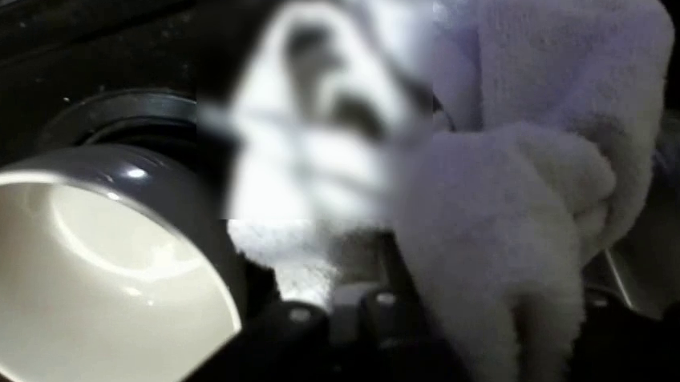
Question: Looking at this photo, is point (83, 42) or point (116, 174) farther from where the picture was taken?
Answer: Comparing point (83, 42) with point (116, 174), the object at greater depth is point (83, 42).

Question: Range to point (225, 122)? Use metres.
Answer: Point (225, 122) sits 0.313m from the camera.

Question: What's the depth of point (224, 150) in this frame? Use metres.
Answer: In this image, the depth of point (224, 150) is roughly 0.326m.

